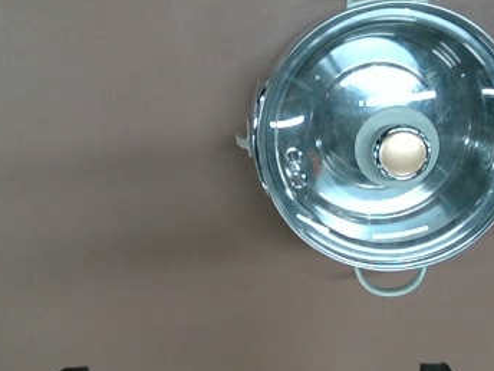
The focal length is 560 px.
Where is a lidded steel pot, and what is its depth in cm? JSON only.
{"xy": [394, 147], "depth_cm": 44.7}
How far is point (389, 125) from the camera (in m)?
0.452
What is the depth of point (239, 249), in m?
0.653
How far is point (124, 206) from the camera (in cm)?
64.4
